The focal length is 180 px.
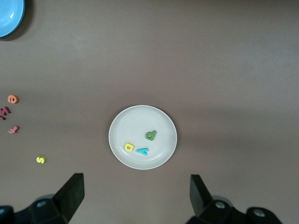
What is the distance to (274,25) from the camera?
0.465m

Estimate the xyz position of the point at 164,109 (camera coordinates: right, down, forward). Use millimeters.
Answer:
(42, -10, 526)

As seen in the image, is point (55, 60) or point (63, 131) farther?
point (63, 131)

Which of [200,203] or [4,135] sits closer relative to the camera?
[200,203]

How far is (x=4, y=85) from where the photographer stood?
53.5 centimetres

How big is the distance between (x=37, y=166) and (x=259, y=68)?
74.1 cm

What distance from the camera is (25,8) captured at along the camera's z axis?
486 millimetres

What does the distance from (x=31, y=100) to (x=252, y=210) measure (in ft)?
2.019

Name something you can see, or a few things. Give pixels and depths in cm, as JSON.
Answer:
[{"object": "plate", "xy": [136, 121], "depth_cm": 53.3}]

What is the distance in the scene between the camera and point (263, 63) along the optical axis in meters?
0.486

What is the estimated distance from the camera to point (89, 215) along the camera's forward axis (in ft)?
2.046

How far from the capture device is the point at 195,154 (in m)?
0.552

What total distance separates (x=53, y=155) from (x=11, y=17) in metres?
0.411

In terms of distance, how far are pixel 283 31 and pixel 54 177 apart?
800 mm

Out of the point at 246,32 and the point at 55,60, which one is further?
the point at 55,60

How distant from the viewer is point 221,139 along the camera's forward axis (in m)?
0.538

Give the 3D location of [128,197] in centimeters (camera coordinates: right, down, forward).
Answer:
(-7.1, 28.4, 59.9)

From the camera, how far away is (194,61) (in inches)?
19.43
